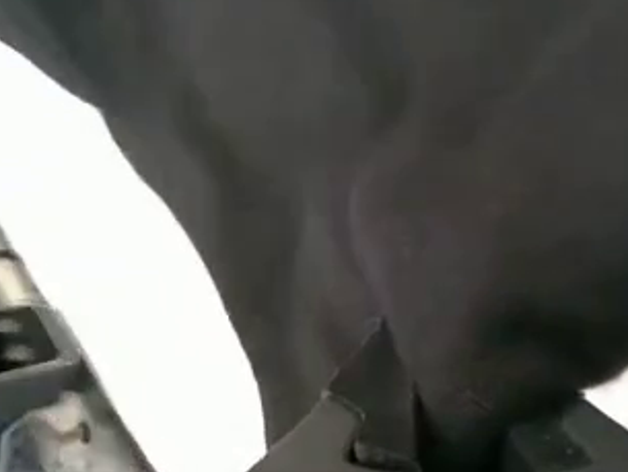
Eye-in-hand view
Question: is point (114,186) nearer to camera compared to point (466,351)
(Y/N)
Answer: N.

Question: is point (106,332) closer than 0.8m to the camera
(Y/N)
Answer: Y.

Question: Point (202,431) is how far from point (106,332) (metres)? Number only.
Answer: 0.078

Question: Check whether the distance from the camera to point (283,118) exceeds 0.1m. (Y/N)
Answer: Y.

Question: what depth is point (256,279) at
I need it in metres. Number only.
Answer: 0.243

